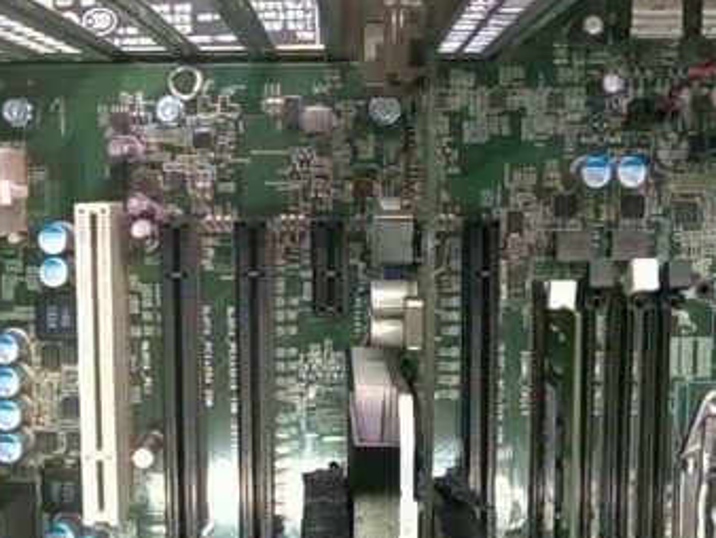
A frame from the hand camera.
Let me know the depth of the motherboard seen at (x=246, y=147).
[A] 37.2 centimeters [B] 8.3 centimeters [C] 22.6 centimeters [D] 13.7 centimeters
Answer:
[C] 22.6 centimeters
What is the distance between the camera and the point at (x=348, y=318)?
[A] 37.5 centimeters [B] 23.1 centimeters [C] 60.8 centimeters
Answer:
[B] 23.1 centimeters
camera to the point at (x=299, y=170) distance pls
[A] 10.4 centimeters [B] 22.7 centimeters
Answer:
[B] 22.7 centimeters
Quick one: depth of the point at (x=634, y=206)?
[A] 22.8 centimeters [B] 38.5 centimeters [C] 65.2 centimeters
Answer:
[A] 22.8 centimeters
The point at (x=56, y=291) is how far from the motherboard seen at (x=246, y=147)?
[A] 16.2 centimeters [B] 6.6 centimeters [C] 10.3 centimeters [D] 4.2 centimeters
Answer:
[B] 6.6 centimeters
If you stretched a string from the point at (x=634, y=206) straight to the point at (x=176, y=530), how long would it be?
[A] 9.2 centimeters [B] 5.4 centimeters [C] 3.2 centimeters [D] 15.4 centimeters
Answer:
[D] 15.4 centimeters
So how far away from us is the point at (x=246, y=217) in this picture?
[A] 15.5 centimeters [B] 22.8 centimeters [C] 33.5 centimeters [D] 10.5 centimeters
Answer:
[B] 22.8 centimeters
